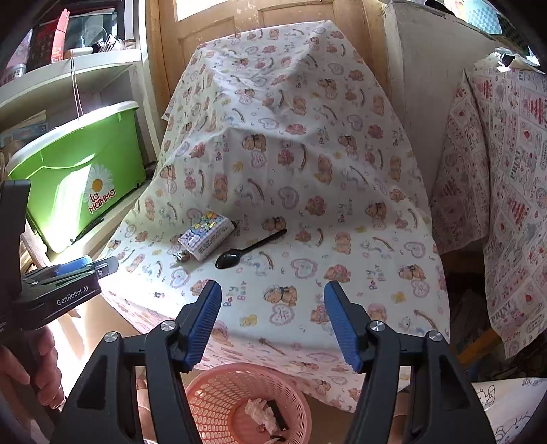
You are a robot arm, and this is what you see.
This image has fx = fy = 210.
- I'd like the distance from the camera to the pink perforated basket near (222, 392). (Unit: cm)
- 37.0 cm
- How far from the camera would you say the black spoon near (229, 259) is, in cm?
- 28.3 cm
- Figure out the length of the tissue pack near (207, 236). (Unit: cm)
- 7.4 cm
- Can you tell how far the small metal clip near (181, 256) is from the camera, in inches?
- 11.5 in
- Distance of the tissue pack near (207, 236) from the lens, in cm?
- 28.4 cm
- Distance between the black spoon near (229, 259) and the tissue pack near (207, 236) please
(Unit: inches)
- 1.8 in
